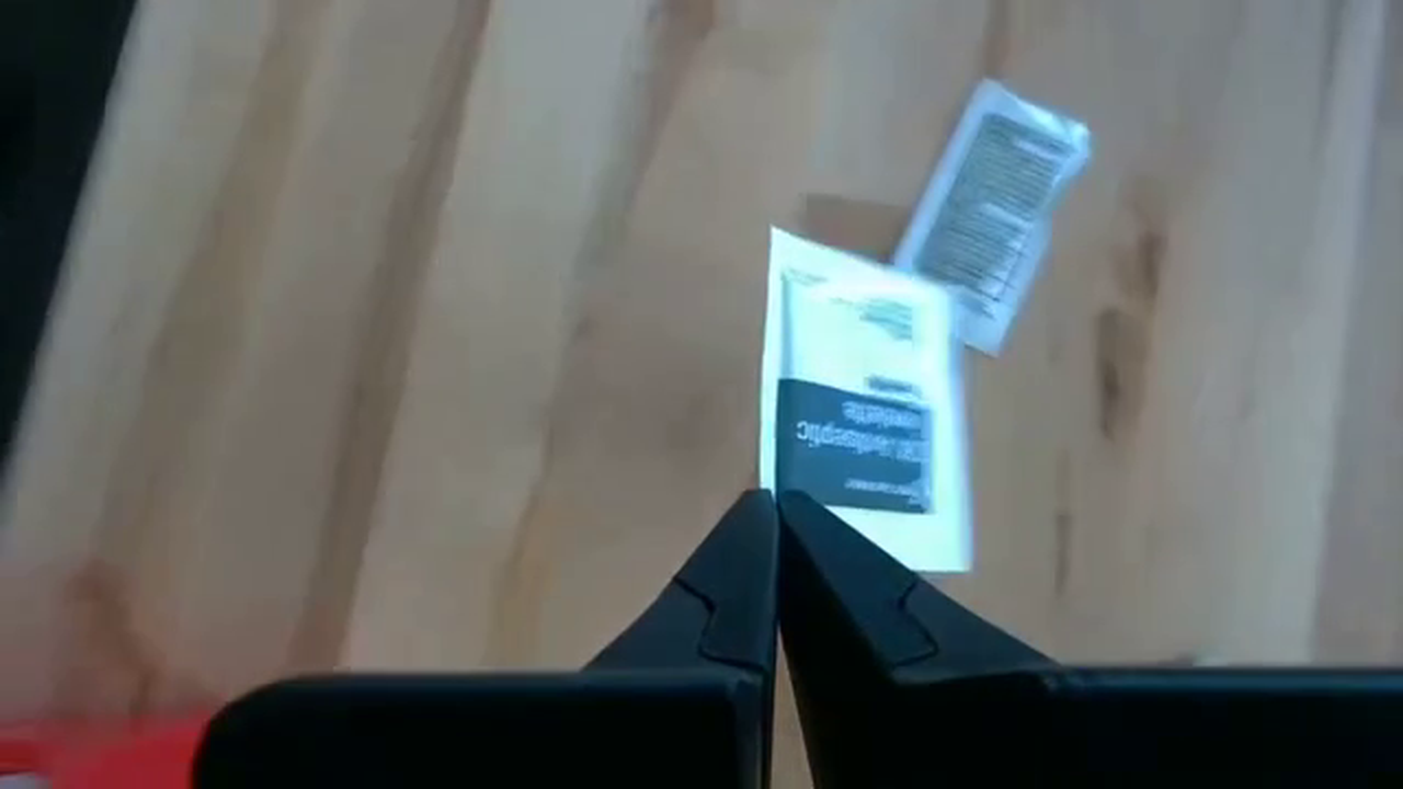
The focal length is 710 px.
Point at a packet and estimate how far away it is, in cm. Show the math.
Location: (1016, 156)
Endpoints: (951, 291), (1040, 107)
Apparent size = √((1040 - 951)² + (291 - 107)²) = 204 px
True size ≈ 5.1 cm
Distance = focal length × true size / apparent size = 710 × 5.1 / 204 = 17.7 cm
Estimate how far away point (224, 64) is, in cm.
18.1
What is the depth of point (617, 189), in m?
0.174
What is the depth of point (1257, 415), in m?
0.163
